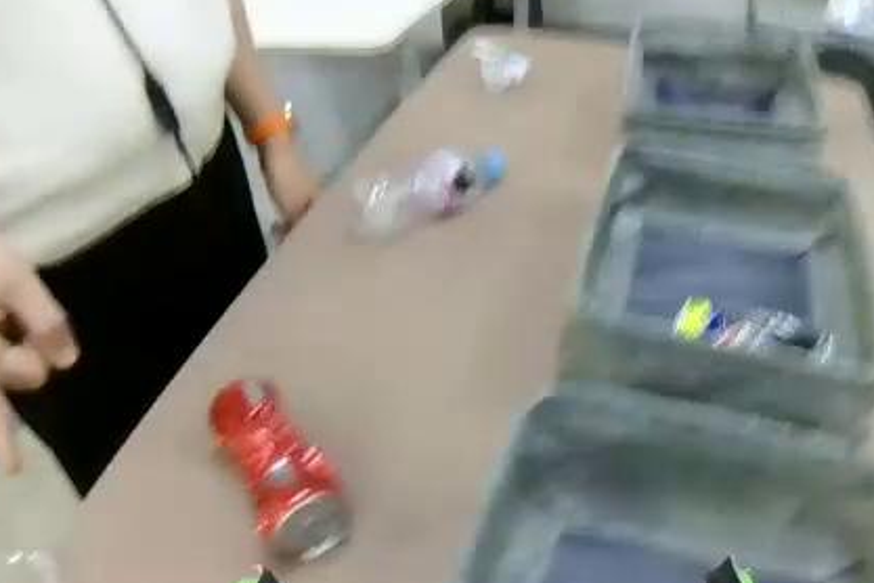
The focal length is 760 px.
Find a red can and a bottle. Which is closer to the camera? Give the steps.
Red can: at (290, 479), depth ≈ 43.6 cm
Bottle: at (449, 179), depth ≈ 68.5 cm
Comparison: 43.6 < 68.5
Closer: red can
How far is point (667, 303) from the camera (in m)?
0.596
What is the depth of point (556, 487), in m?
0.456
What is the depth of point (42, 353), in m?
0.430
